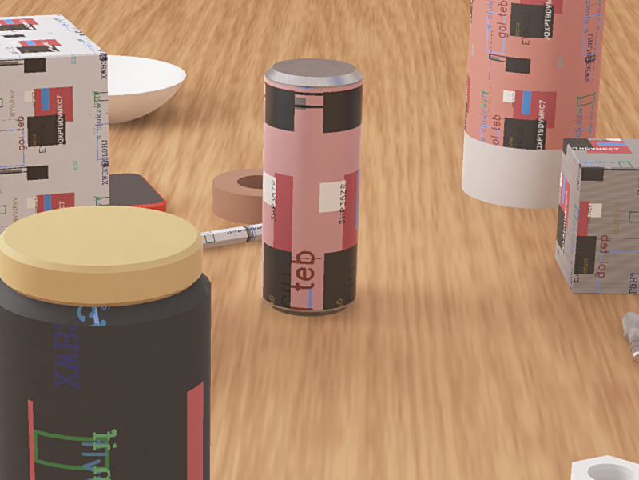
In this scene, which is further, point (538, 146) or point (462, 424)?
point (538, 146)

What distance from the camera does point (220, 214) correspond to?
45.50 inches

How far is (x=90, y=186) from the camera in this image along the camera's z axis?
34.69 inches

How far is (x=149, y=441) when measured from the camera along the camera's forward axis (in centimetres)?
64.0

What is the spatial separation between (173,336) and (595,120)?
62.6 cm

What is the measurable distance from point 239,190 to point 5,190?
29.9 cm

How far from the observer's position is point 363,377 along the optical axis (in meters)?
0.912

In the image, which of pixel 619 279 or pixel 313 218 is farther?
pixel 619 279

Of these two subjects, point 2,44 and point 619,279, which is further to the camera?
point 619,279

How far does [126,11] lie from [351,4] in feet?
0.764

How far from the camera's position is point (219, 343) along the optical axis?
3.117ft

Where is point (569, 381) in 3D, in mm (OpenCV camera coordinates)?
(126, 71, 913)

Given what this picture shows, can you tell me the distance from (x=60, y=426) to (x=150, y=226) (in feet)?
0.266

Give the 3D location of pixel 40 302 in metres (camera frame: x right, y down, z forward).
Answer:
(-0.097, 0.022, 0.627)

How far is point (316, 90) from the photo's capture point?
94.8 cm

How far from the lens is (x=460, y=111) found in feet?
4.708

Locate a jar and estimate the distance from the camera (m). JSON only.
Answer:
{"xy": [104, 346], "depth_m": 0.623}

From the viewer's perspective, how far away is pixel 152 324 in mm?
626
